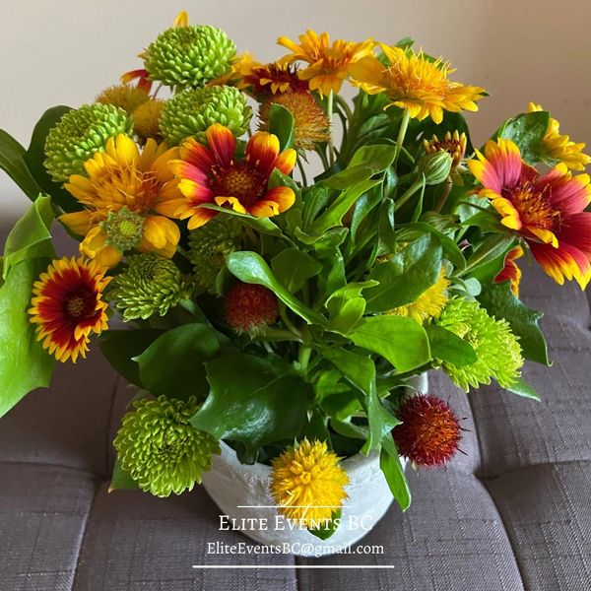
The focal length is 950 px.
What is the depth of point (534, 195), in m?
0.476
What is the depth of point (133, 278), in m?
0.470
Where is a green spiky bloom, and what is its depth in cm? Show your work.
Pixel: (164, 445)
Opposite edges: (135, 401), (192, 488)
Size in pixels = √((192 − 135)² + (488 − 401)²) = 104 px
True size ≈ 5.4 cm
Depth = focal length × true size / size in pixels = 950 × 5.4 / 104 = 49.3 cm
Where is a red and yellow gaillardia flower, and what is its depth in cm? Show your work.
Pixel: (125, 201)
Opposite edges: (104, 266), (148, 139)
Size in pixels = √((148 − 104)² + (266 − 139)²) = 134 px
True size ≈ 6.5 cm
Depth = focal length × true size / size in pixels = 950 × 6.5 / 134 = 46.1 cm
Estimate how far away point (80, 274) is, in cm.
47.2
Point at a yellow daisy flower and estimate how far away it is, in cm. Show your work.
Pixel: (415, 84)
Opposite edges: (351, 64), (475, 102)
Size in pixels = √((475 − 351)² + (102 − 64)²) = 130 px
True size ≈ 6.5 cm
Depth = focal length × true size / size in pixels = 950 × 6.5 / 130 = 47.5 cm
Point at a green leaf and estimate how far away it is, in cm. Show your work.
Pixel: (253, 401)
Opposite edges: (207, 399), (310, 404)
Size in pixels = √((310 − 207)² + (404 − 399)²) = 103 px
True size ≈ 5.6 cm
Depth = focal length × true size / size in pixels = 950 × 5.6 / 103 = 51.7 cm
